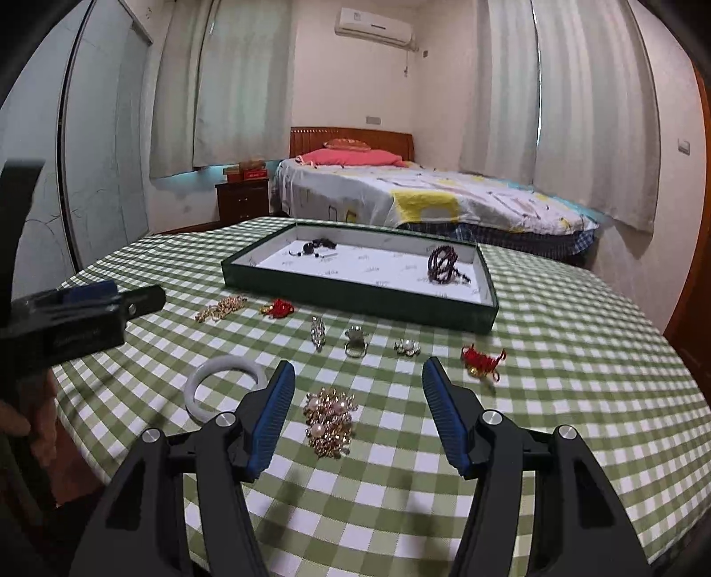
What's the camera depth reading for point (x=222, y=291) in feet? Answer in a sentence. -> It's roughly 1.1 feet from the lens.
What's the camera depth reading for point (x=279, y=181) in feet? Answer in a sentence. -> It's roughly 7.0 feet from the lens.
What's the camera depth reading for point (x=325, y=68) in feet? Answer in a sentence. -> It's roughly 6.6 feet from the lens.
What's the camera depth reading for point (x=222, y=89) in feet? Answer in a sentence. -> It's roughly 5.5 feet from the lens.
What's the camera depth reading for point (x=356, y=131) in feet? Answer in a sentence. -> It's roughly 8.0 feet from the lens.
What's the camera depth reading for point (x=243, y=458) in feet? Answer in a sentence. -> It's roughly 0.2 feet from the lens.
